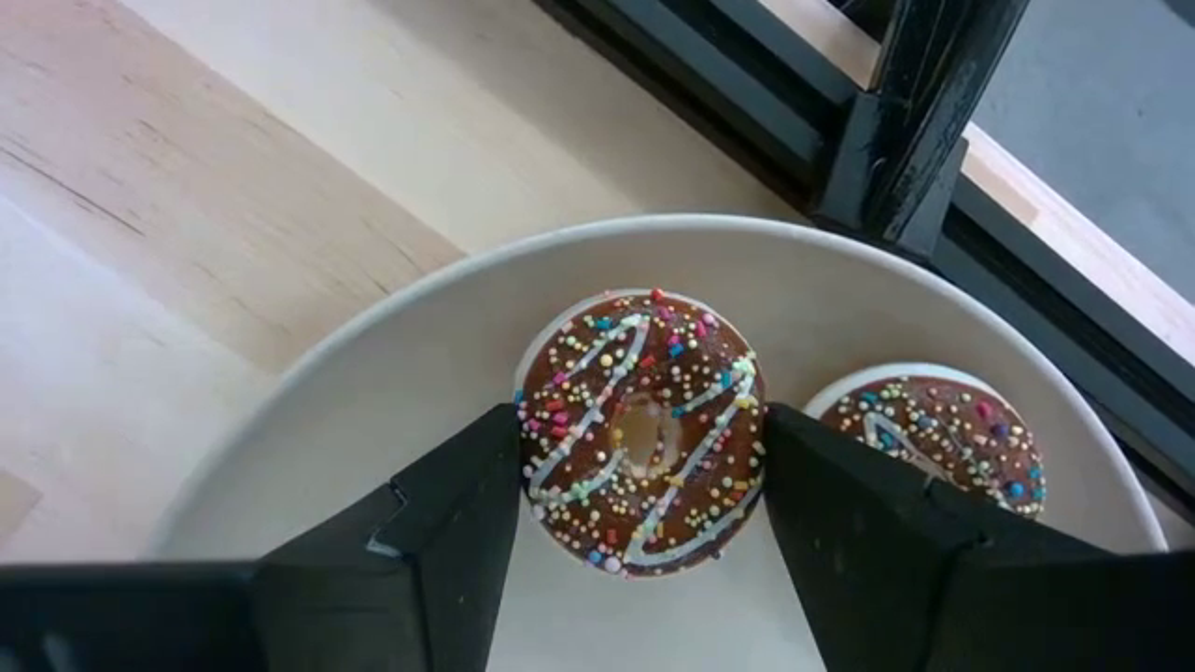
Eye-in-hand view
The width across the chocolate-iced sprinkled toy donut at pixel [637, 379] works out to 3.8cm.
